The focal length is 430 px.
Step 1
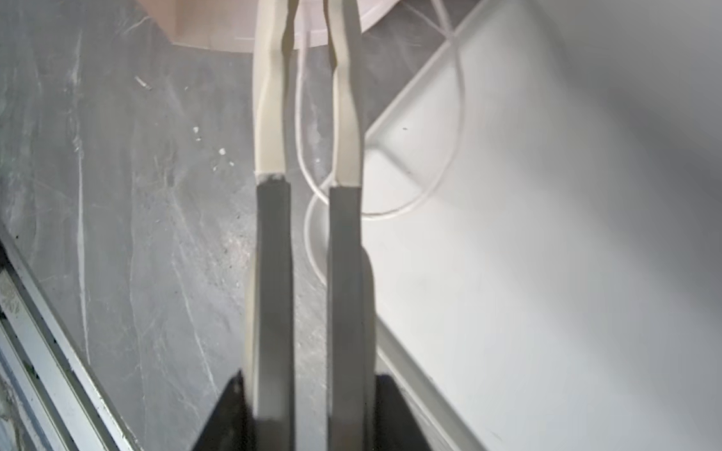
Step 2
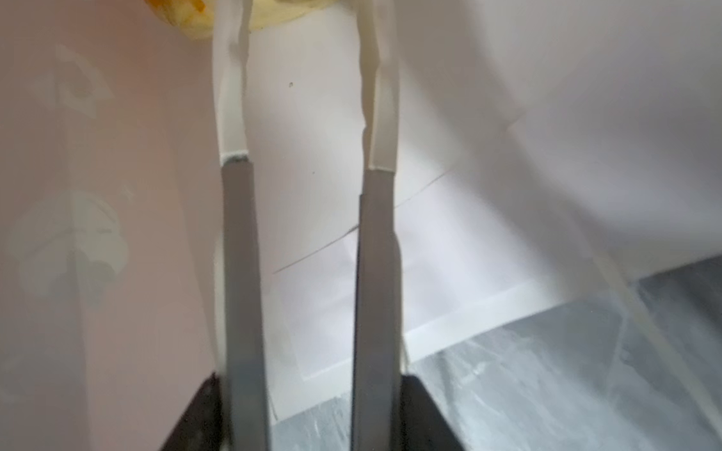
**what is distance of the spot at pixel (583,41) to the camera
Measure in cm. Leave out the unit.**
13.5

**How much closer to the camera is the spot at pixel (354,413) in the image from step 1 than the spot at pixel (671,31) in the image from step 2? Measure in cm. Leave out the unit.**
4.2

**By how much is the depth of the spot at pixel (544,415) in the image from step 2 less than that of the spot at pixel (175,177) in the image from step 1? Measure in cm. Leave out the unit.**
13.6

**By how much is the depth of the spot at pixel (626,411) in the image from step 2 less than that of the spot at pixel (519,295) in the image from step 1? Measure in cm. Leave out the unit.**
8.9

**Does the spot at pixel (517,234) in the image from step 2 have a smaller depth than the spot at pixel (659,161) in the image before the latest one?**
yep

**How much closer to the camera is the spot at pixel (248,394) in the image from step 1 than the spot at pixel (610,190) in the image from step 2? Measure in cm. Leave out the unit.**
5.8

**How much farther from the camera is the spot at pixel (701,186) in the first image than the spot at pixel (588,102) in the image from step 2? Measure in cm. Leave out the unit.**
7.4

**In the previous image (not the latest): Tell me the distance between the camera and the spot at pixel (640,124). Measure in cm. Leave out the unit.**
21.7

